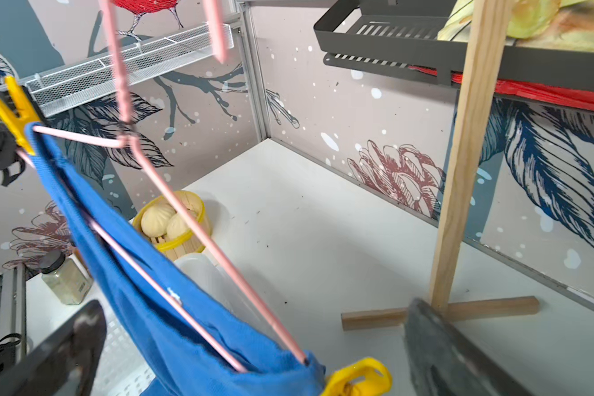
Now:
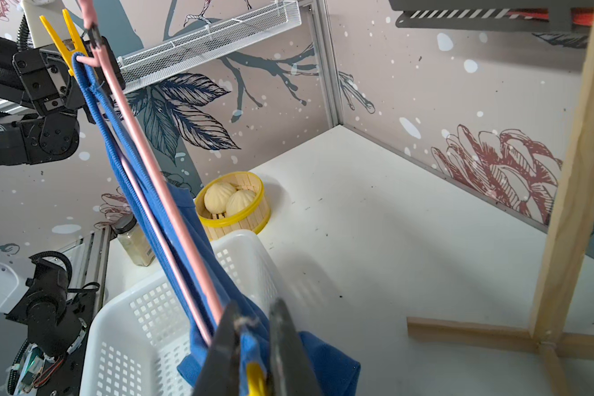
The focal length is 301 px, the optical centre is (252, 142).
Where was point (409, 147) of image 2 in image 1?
[329, 158]
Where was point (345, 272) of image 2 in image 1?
[287, 279]
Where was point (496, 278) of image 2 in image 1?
[403, 267]
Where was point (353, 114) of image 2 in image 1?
[280, 129]
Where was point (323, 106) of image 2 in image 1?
[252, 120]
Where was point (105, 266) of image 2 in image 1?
[23, 312]
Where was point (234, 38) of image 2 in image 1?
[166, 56]
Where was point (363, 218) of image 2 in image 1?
[298, 226]
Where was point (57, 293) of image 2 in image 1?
out of view
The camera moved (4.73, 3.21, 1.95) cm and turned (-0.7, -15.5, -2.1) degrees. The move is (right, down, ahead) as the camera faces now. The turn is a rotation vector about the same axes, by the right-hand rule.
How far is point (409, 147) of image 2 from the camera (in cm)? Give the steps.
Same point in image 1: (329, 158)
Lens distortion: small
Corrected for the turn = (329, 158) rotated by (0.7, 15.5, 2.1) degrees = (424, 161)
Disparity in x = 424 − 409 = 15 px
Pixels from centre = 424 − 252 = 172 px
Depth = (focal length × move right − pixels from centre × move ahead) / disparity = (301 × 4.73 − 172 × 1.95) / 15 = (1423.73 − 335.4) / 15 = 1088.33 / 15 = 72.6 cm
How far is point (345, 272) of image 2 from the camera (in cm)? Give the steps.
Same point in image 1: (287, 279)
Lens distortion: small, but non-square pixels can throw off triangulation
Depth by eye ≈ 49.9 cm
